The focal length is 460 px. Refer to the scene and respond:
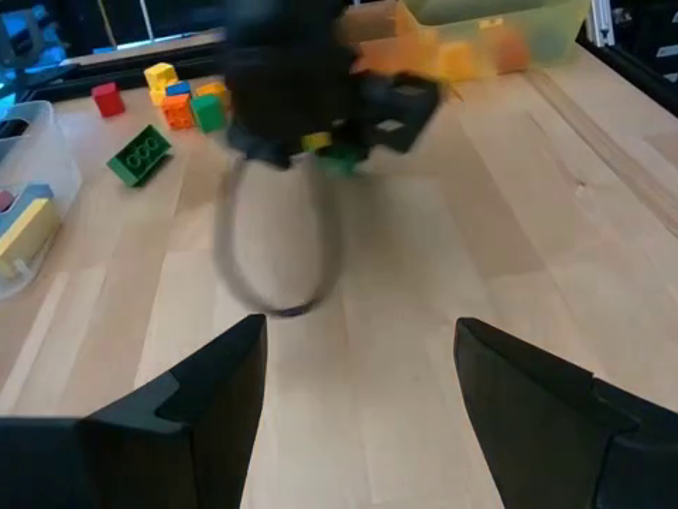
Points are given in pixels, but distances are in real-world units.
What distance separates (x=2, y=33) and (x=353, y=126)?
3016 mm

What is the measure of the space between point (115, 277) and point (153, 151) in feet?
0.566

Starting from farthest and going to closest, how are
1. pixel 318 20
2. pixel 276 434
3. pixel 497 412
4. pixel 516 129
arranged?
pixel 516 129, pixel 276 434, pixel 318 20, pixel 497 412

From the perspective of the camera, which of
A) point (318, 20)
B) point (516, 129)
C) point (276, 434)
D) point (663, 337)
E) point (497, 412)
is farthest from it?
point (516, 129)

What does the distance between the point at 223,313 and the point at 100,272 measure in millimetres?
126

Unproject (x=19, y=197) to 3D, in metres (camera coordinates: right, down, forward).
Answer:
(-0.295, -0.053, 0.399)

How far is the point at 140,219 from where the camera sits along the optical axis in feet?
1.347

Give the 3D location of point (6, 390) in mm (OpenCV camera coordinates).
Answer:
(-224, 92, 288)

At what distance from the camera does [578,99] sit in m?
0.480

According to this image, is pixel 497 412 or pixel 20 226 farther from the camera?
pixel 20 226

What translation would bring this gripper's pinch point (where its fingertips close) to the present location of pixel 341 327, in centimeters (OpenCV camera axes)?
(-0.2, 2.8, 19.3)

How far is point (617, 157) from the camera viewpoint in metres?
0.404

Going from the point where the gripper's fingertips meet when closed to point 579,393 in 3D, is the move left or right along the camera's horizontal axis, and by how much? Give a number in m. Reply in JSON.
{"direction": "right", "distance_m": 0.033}

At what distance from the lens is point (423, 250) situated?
347 mm

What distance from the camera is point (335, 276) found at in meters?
0.336

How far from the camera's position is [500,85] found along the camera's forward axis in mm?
517

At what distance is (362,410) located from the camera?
0.260 metres

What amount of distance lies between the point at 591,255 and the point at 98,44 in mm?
2507

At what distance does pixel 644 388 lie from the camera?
256 millimetres

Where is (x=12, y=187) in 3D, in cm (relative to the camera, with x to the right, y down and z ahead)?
(-35.1, -7.2, 46.3)

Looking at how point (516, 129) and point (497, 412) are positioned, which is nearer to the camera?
point (497, 412)

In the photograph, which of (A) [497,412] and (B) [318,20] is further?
(B) [318,20]

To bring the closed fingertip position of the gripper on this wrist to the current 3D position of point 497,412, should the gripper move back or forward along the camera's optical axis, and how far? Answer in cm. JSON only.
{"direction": "back", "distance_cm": 2.4}

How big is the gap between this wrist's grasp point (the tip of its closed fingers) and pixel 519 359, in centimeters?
4.0

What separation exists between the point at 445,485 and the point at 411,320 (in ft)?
0.337

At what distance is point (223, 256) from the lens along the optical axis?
14.30 inches

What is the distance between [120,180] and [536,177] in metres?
0.399
